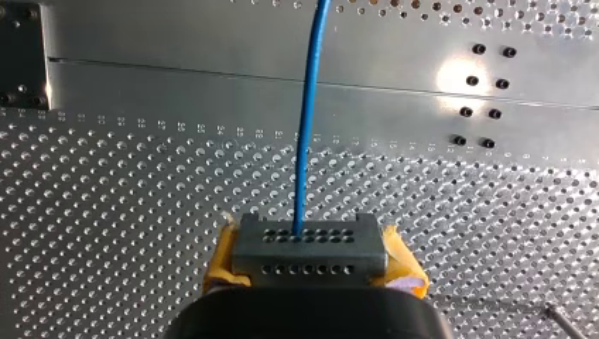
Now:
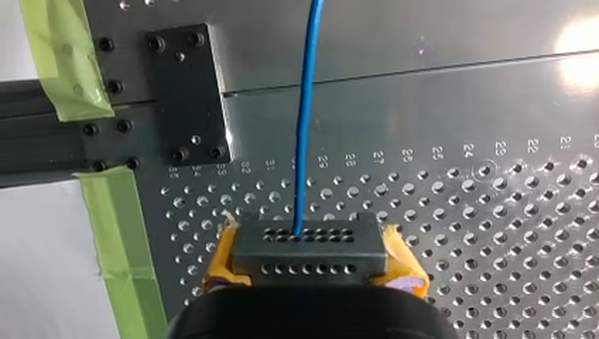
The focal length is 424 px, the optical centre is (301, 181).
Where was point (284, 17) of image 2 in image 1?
[100, 13]
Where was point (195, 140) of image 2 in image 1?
[22, 88]
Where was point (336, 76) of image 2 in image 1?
[135, 62]
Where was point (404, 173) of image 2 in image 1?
[179, 138]
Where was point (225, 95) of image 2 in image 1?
[51, 59]
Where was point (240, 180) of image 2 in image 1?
[56, 125]
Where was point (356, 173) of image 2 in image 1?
[145, 133]
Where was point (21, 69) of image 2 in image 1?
out of view
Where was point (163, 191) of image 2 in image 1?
out of view
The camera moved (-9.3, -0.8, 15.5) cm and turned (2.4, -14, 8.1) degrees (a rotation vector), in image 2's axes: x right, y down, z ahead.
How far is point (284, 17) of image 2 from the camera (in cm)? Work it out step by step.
In image 1: (100, 13)
Lens distortion: small
Corrected for the turn = (100, 13) rotated by (-2.4, 14, -8.1) degrees = (200, 66)
Shift in x = 200 - 284 = -84 px
Pixels from centre = 200 - 301 = -101 px
Depth = (focal length * move right - pixels from centre * move ahead) / shift = (424 * (-9.3) - (-101) * 15.5) / (-84) = (-3943.2 - (-1565.5)) / (-84) = -2377.7 / (-84) = 28.3 cm
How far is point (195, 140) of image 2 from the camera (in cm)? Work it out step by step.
In image 1: (22, 88)
Lens distortion: small
Corrected for the turn = (22, 88) rotated by (-2.4, 14, -8.1) degrees = (146, 145)
Shift in x = 146 - 195 = -49 px
Pixels from centre = 146 - 301 = -155 px
Depth = (focal length * move right - pixels from centre * move ahead) / shift = (424 * (-9.3) - (-155) * 15.5) / (-49) = (-3943.2 - (-2402.5)) / (-49) = -1540.7 / (-49) = 31.4 cm
